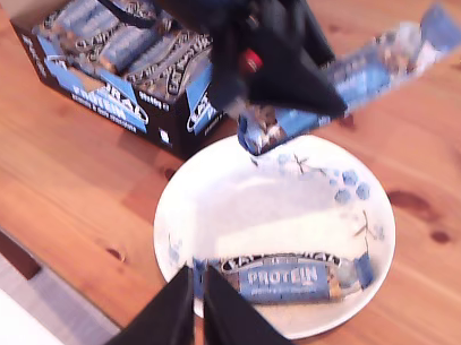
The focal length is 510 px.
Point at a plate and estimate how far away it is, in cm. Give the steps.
Pixel: (304, 197)
Edge pixels: (174, 176), (385, 275)
Apparent span = √((385 - 174)² + (275 - 176)²) = 233 px
True span ≈ 19.2 cm
Distance = focal length · true span / apparent span = 510 · 19.2 / 233 = 42.0 cm
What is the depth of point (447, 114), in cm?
50.7
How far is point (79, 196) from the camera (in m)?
0.511
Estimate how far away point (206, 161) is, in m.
0.471
